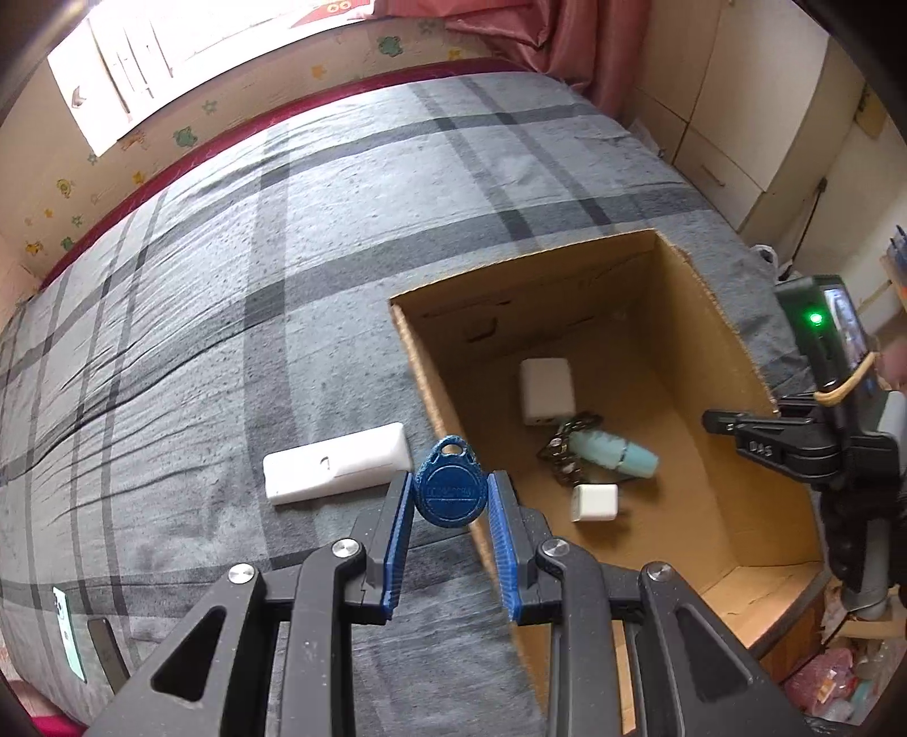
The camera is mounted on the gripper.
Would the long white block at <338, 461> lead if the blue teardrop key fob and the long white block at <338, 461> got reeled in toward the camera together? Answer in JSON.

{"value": "no"}

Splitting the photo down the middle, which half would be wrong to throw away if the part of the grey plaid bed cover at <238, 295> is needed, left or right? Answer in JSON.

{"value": "left"}

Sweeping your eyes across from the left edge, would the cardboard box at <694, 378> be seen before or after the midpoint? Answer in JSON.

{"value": "after"}

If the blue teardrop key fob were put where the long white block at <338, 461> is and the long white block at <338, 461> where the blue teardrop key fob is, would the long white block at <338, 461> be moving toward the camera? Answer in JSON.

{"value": "yes"}

